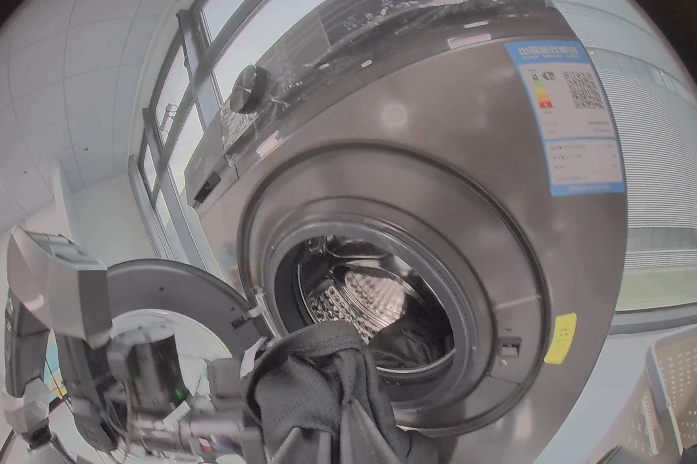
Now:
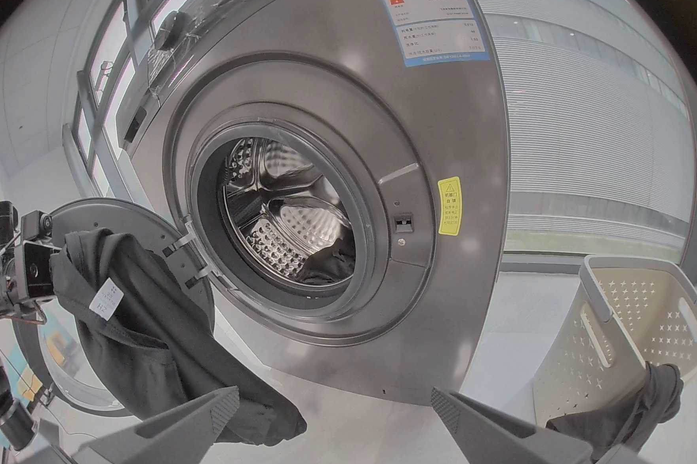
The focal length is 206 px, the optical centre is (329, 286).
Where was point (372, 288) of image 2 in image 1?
[459, 395]
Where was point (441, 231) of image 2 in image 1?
[546, 359]
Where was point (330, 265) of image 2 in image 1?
[400, 344]
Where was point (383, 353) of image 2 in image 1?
[453, 446]
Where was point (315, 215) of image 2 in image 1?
[382, 285]
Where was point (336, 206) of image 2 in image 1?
[405, 278]
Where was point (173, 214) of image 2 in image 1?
[244, 284]
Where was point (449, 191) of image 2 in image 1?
[564, 326]
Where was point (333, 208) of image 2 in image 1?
[401, 280]
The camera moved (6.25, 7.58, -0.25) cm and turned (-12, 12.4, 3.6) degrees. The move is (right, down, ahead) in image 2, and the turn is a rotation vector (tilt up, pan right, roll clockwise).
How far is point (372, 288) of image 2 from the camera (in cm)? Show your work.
In image 1: (459, 395)
Lens distortion: too large to triangulate
Estimated depth ≈ 27.1 cm
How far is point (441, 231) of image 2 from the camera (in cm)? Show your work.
In image 1: (546, 359)
Lens distortion: too large to triangulate
Estimated depth ≈ 18.0 cm
